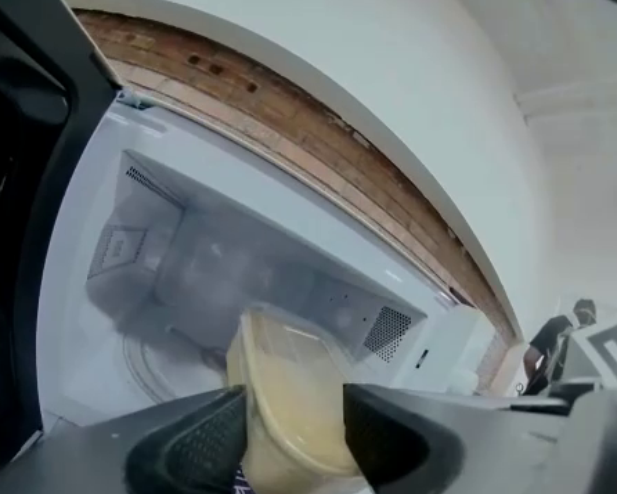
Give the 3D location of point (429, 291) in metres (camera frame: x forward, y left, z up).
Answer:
(0.186, -0.118, -0.039)

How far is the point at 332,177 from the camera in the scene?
64.3 centimetres

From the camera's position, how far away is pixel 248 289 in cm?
38.6

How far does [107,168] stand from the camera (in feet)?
0.279

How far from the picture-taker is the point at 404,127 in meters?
0.575

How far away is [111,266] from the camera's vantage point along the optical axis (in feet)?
0.576

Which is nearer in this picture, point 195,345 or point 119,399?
point 119,399

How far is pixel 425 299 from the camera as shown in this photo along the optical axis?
0.608 ft

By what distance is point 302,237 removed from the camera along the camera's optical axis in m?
0.132

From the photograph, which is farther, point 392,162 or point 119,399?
point 392,162

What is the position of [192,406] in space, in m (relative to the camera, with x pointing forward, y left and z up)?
(0.051, 0.038, -0.052)

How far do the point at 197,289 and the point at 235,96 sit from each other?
1.753 ft

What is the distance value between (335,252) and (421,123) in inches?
27.63

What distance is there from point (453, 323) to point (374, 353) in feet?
0.315

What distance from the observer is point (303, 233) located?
13.2 centimetres

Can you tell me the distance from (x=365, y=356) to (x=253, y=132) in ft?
1.942

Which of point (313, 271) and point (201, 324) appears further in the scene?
point (313, 271)
